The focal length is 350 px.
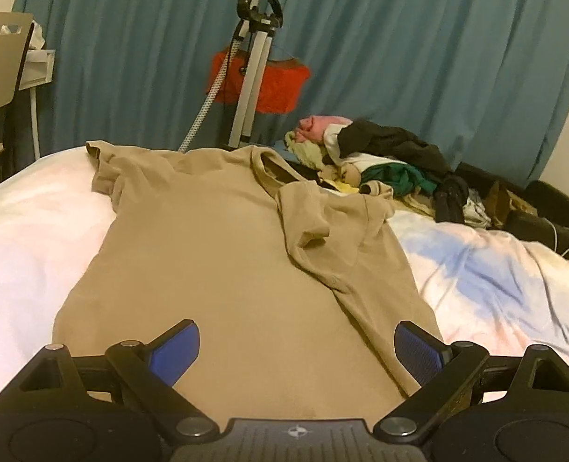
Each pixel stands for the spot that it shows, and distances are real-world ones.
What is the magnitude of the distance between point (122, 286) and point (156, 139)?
1.399 m

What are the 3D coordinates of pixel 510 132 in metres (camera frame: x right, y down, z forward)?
(1.240, -0.553, 1.574)

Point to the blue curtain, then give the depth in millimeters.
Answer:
(388, 10), 1292 millimeters

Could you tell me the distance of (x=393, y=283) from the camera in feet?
1.426

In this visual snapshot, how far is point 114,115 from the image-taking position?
1466 mm

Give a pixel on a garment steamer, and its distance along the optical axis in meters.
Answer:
(255, 57), 0.930 meters

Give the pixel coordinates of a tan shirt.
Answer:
(224, 253)

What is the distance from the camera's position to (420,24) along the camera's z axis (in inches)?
52.13

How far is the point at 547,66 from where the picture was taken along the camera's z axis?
137.6 centimetres

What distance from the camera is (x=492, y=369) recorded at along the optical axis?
0.256 feet

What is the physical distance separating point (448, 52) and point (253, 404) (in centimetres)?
171.8

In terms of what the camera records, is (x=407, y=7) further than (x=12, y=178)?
Yes

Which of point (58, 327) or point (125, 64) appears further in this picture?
point (125, 64)

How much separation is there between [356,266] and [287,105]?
0.873 meters

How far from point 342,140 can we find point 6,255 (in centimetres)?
111.0

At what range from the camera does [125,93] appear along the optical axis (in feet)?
4.667

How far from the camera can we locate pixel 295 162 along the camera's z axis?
4.297ft

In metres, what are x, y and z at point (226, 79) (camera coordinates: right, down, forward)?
(-0.191, -0.490, 1.042)

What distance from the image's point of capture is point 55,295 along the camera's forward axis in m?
0.267

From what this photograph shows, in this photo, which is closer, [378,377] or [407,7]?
[378,377]
